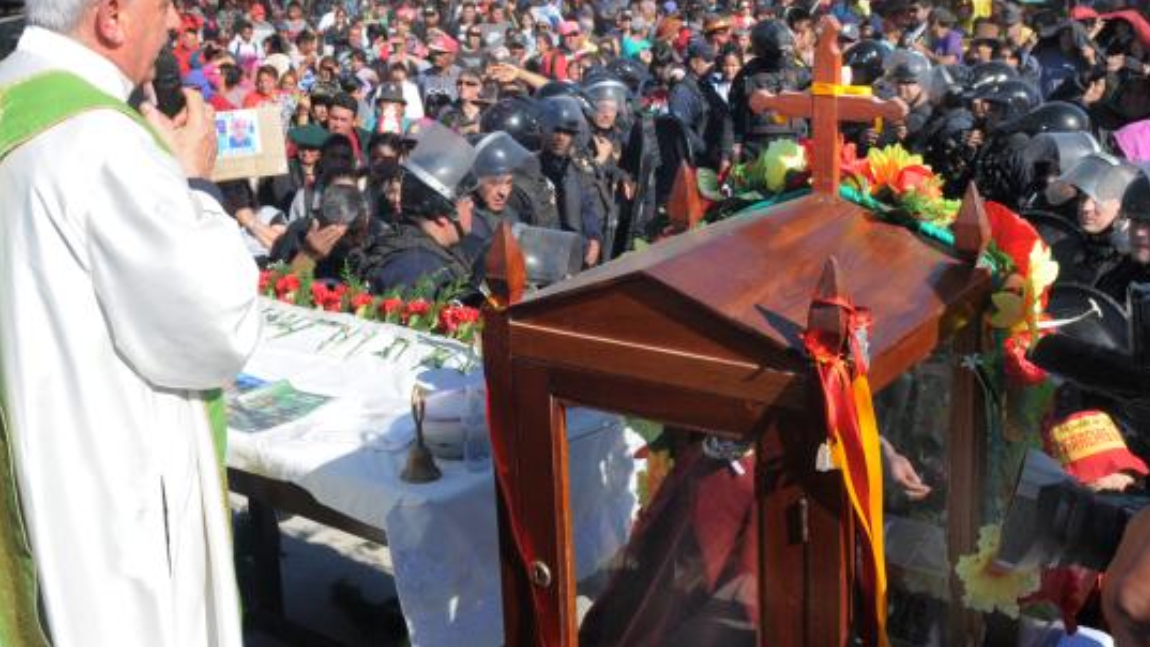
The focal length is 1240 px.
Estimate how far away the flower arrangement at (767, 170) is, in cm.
260.2
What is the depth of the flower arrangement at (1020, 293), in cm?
233.6
